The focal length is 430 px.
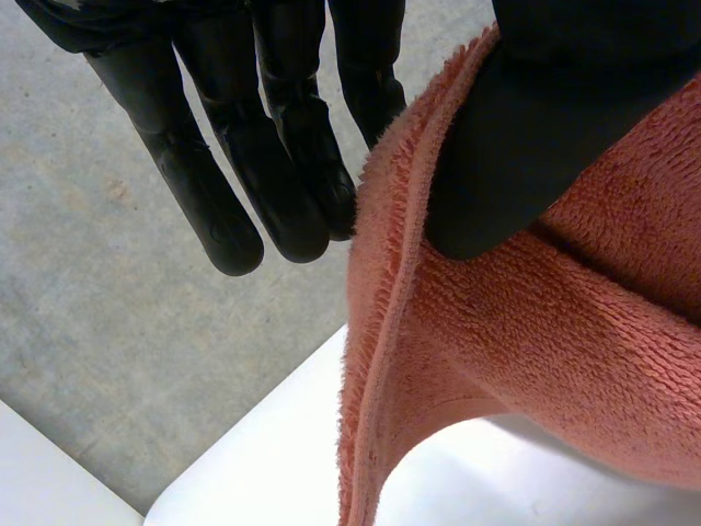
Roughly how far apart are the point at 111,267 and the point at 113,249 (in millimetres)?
29

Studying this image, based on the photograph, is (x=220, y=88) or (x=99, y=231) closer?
(x=220, y=88)

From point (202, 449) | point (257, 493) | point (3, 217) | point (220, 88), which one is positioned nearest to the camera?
point (220, 88)

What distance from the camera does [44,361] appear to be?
640 millimetres

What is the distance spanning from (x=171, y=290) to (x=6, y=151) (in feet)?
0.974

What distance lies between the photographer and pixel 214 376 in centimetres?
72.3

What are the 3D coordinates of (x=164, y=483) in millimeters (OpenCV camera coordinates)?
(-311, 362, 710)

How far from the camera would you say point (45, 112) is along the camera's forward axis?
61.4 cm

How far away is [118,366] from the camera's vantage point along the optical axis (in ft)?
2.211

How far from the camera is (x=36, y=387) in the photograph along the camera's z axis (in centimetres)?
64.0

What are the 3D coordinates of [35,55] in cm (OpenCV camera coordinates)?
(-44.9, -30.0, 60.6)

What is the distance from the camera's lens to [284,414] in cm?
64.6

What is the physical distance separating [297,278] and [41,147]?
0.428 m

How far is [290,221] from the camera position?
126mm

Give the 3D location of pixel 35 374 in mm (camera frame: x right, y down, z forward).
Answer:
(-473, 161, 638)

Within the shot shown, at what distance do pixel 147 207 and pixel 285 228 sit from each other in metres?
0.625

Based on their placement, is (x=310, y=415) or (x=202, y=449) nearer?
(x=310, y=415)

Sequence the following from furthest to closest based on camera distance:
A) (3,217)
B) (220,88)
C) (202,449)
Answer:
(202,449)
(3,217)
(220,88)

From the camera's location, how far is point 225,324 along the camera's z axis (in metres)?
0.723

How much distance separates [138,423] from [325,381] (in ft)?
1.051

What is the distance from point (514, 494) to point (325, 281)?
20.16 inches

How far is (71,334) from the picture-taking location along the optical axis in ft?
2.129

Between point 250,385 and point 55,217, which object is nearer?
point 55,217
